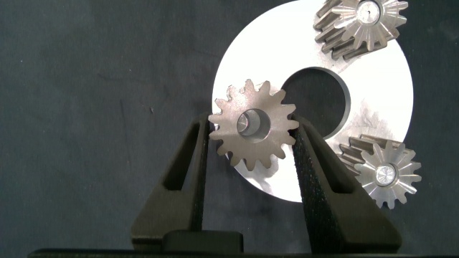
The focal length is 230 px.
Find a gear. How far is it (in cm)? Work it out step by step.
Position in the image: (257, 139)
Edge pixels: (243, 159), (264, 82)
Span in the image = √((264 − 243)² + (159 − 82)²) = 80 px
True span ≈ 3.5 cm
Distance from the camera = focal length × true span ÷ span in the image = 230 × 3.5 ÷ 80 = 10.1 cm
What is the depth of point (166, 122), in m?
0.163
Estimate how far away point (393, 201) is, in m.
0.136
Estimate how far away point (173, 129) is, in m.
0.163
